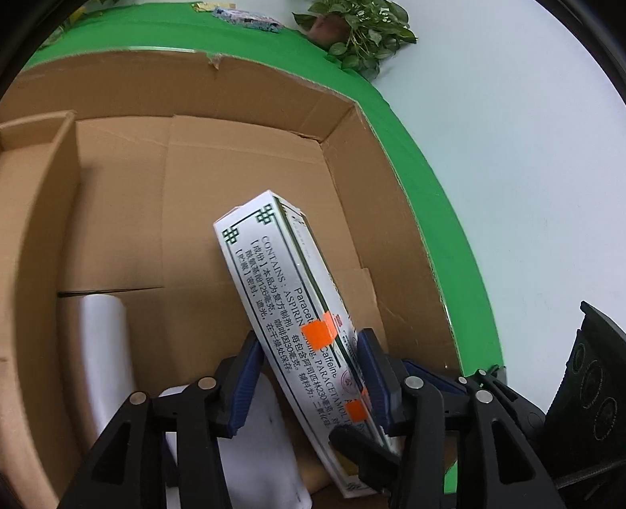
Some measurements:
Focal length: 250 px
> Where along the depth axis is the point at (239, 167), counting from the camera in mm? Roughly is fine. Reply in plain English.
Along the camera's viewing axis, the point at (239, 167) is 219 mm out.
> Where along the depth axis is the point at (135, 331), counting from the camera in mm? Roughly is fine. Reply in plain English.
Along the camera's viewing axis, the point at (135, 331) is 120 mm out.
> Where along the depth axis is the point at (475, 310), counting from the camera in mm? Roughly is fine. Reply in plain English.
Along the camera's viewing axis, the point at (475, 310) is 418 mm out.
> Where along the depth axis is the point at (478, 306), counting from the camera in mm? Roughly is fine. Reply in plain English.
Along the camera's viewing axis, the point at (478, 306) is 435 mm out.
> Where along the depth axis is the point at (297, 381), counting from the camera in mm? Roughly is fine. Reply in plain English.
Along the camera's viewing axis, the point at (297, 381) is 101 mm out.
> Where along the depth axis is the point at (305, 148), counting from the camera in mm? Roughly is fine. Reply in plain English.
Along the camera's viewing axis, the point at (305, 148) is 283 mm out.
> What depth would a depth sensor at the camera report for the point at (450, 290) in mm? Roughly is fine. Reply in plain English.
In this image, the depth of the point at (450, 290) is roughly 376 mm.
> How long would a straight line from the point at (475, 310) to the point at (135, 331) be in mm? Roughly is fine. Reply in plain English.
The distance from the point at (475, 310) to the point at (135, 331) is 543 mm.
